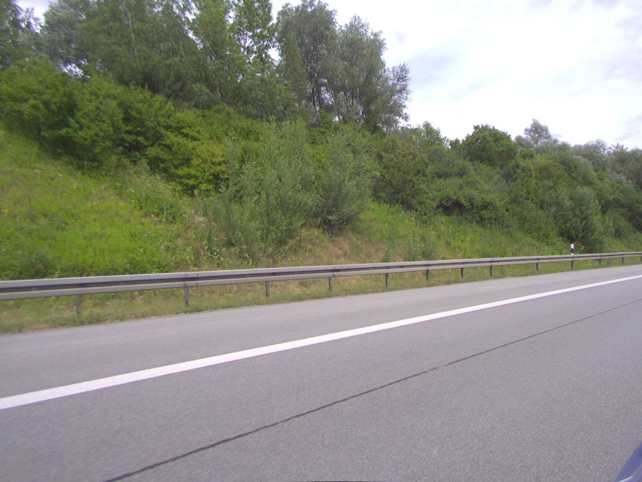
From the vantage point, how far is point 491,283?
41.4 ft

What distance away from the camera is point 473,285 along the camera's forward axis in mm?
12107

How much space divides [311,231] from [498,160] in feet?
75.7

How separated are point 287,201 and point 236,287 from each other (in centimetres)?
459

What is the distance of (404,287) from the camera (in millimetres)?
11967

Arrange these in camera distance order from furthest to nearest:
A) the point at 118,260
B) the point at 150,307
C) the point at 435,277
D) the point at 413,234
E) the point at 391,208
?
1. the point at 391,208
2. the point at 413,234
3. the point at 435,277
4. the point at 118,260
5. the point at 150,307

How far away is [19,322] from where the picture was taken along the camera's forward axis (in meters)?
7.34

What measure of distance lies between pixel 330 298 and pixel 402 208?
14.8 metres

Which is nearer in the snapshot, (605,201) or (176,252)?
(176,252)

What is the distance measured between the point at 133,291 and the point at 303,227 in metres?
7.96

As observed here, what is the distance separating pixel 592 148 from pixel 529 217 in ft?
125

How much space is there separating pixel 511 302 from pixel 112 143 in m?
16.0

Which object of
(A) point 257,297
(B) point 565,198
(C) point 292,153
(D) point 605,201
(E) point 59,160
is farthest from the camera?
(D) point 605,201

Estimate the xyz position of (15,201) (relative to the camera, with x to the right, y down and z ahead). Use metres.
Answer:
(-9.36, -1.19, 12.71)

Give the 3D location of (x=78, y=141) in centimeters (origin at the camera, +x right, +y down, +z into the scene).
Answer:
(-917, -362, 1553)

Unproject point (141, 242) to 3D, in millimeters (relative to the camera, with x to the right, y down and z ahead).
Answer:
(-5454, 35, 12425)

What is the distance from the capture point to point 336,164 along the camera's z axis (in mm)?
18344

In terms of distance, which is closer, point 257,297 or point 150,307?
point 150,307

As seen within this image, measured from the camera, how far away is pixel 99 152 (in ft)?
53.9

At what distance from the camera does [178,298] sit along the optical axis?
10978 millimetres

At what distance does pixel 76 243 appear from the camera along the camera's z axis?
37.7 ft

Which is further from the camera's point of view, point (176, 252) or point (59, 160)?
point (59, 160)

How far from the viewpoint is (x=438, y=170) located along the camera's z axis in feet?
89.9
